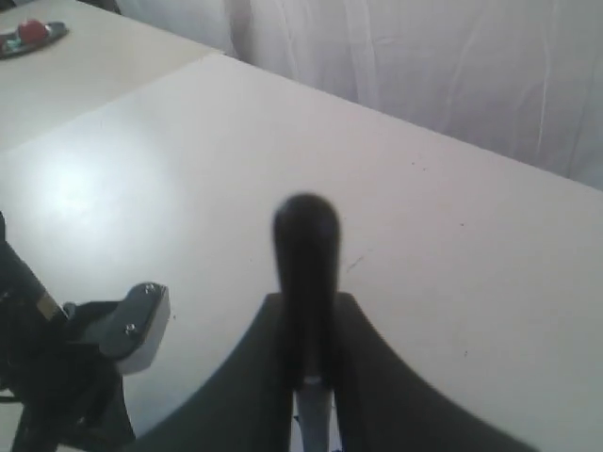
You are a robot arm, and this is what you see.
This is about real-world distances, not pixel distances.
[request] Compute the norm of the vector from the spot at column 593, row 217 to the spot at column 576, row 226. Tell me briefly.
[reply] I get 2.3 cm.
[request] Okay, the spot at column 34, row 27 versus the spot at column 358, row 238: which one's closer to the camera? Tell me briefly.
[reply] Pretty sure it's the spot at column 358, row 238.
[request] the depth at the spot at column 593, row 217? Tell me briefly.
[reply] It's about 51.1 cm away.
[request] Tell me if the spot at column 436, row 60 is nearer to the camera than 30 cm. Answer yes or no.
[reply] no
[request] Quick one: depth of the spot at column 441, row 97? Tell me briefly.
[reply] Around 79.0 cm.
